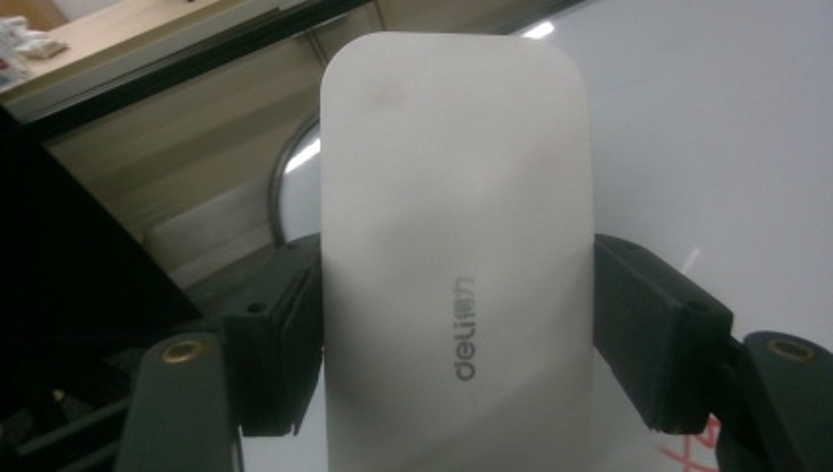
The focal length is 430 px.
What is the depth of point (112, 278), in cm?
113.5
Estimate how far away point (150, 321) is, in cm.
127.0
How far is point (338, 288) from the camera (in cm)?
9.0
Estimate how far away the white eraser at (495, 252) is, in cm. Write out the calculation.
Actual size ≈ 5.9 cm
Edges: (323, 252), (592, 252)
Apparent size = 592 − 323 = 269 px
Distance = focal length × actual size / apparent size = 430 × 5.9 / 269 = 9.4 cm
